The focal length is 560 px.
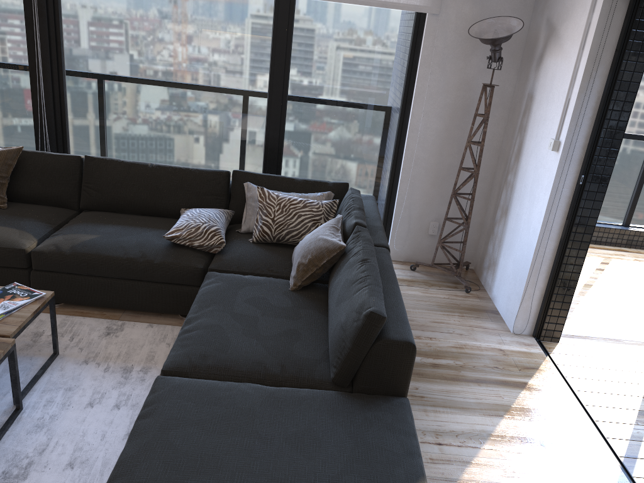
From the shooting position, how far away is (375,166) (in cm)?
418

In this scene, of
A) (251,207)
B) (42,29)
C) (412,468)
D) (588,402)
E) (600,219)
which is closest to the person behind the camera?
(412,468)

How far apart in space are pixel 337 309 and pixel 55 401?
1.30m

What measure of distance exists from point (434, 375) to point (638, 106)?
129ft

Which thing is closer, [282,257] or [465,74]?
[282,257]

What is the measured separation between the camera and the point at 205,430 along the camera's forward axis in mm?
1852

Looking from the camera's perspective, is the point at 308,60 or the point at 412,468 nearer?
the point at 412,468

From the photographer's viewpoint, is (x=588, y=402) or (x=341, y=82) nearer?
(x=588, y=402)

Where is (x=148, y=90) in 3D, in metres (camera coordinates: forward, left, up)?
(3.98, 1.24, 1.14)

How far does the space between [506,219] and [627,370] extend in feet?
3.86

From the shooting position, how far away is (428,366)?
3030 mm

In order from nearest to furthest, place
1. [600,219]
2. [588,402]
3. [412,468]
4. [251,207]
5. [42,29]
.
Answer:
[412,468] < [588,402] < [251,207] < [42,29] < [600,219]

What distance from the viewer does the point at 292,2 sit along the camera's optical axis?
374 centimetres

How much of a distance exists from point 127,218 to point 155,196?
224mm

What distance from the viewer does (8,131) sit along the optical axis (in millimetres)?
4094

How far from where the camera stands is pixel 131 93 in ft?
13.1

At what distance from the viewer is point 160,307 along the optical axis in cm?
316

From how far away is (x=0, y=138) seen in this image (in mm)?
4114

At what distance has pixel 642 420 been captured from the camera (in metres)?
2.85

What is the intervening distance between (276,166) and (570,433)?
2606mm

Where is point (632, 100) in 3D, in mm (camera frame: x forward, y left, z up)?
(2949, -1644, 789)

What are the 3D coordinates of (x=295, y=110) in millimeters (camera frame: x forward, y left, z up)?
(4027, 188, 1009)

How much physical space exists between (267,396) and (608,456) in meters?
1.61
